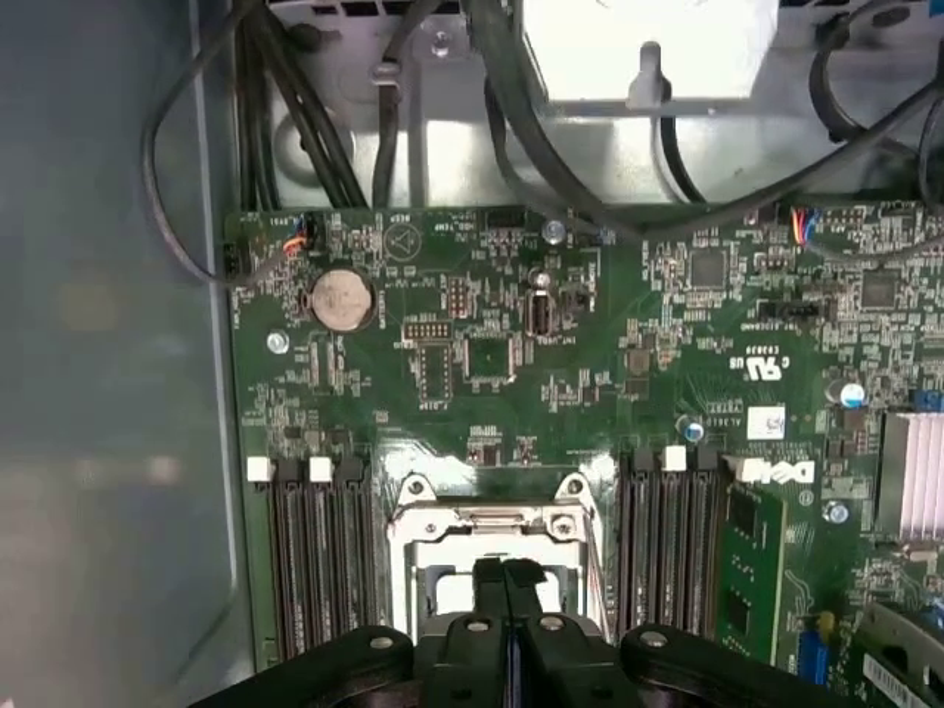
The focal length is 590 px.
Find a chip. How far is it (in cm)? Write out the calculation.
Pixel: (710, 269)
Endpoints: (708, 250), (708, 286)
Span in pixels = 286 − 250 = 36 px
Real span ≈ 1.2 cm
Distance = focal length × real span / span in pixels = 590 × 1.2 / 36 = 19.7 cm
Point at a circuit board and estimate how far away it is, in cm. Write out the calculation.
Pixel: (496, 353)
Endpoints: (240, 442), (879, 453)
Span in pixels = √((879 − 240)² + (453 − 442)²) = 639 px
Real span ≈ 22.4 cm
Distance = focal length × real span / span in pixels = 590 × 22.4 / 639 = 20.7 cm
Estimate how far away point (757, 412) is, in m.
0.202
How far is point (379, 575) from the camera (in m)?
0.211
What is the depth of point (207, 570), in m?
0.187
